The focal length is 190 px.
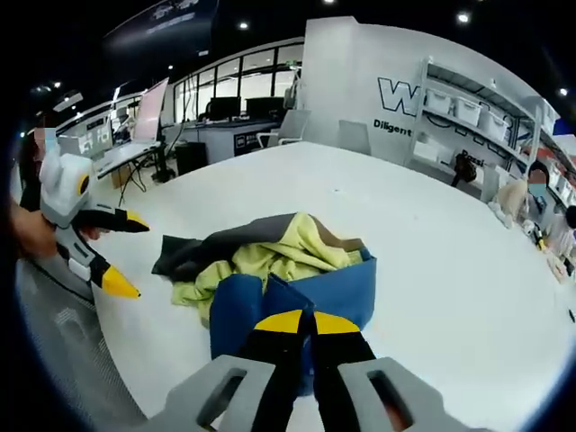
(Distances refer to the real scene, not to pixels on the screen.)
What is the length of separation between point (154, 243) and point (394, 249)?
45.2 centimetres

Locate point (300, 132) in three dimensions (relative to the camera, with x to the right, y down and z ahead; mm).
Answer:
(7, -1033, 1942)

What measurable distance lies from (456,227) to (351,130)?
66.43 inches

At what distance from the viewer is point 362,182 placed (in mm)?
586

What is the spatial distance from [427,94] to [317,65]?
61.33 inches

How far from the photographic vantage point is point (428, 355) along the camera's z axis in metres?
0.15

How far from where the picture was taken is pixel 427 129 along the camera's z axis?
5.880 ft

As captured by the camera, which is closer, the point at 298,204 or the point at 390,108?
the point at 298,204

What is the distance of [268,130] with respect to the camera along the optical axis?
7.374ft

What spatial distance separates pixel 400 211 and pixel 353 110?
7.819ft

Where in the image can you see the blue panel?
(306,297)

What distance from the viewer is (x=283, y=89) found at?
300.2 cm

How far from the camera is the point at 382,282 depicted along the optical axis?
10.13 inches

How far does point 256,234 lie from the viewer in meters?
0.21

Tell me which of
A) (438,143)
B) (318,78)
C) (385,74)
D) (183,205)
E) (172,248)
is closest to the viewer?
(172,248)

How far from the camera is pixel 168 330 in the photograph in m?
0.16

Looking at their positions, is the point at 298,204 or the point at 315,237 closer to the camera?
the point at 315,237

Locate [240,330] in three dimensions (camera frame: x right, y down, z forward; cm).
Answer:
(-4.5, 8.2, 12.6)
